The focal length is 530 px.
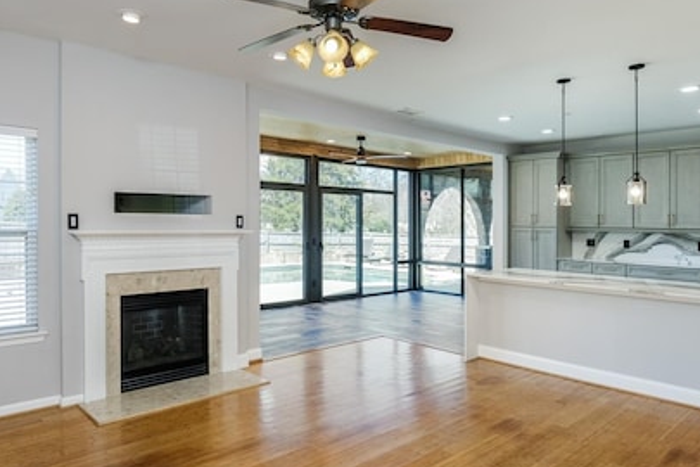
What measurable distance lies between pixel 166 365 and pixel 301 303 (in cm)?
461

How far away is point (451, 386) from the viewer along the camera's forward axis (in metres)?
4.60

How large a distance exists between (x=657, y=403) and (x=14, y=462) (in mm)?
4595

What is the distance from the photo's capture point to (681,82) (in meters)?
5.46

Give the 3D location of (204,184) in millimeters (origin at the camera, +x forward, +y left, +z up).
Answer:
(4792, 1338, 440)

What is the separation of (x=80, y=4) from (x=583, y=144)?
7.62 meters

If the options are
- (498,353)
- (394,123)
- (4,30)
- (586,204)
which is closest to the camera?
(4,30)

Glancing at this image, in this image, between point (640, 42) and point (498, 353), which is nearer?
point (640, 42)

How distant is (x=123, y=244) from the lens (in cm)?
417

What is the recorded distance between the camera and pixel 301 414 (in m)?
3.83

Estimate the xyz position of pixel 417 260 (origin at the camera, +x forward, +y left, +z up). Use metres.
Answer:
(11.19, -1.36, -0.59)

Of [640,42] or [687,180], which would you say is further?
[687,180]

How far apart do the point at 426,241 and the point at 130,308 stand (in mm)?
7645

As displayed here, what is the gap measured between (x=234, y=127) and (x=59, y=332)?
2.40m

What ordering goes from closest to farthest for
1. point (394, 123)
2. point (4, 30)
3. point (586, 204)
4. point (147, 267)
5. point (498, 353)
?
1. point (4, 30)
2. point (147, 267)
3. point (498, 353)
4. point (394, 123)
5. point (586, 204)

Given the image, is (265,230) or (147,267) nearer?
(147,267)

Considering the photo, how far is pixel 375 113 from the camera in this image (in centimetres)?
654

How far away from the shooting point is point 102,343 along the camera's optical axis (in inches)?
159

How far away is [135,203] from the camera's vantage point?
438 cm

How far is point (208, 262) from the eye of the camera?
4.76 m

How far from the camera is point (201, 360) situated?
4744 millimetres

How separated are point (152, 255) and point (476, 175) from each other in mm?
7269

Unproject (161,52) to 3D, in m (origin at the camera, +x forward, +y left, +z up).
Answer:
(4.24, 1.52, 1.43)
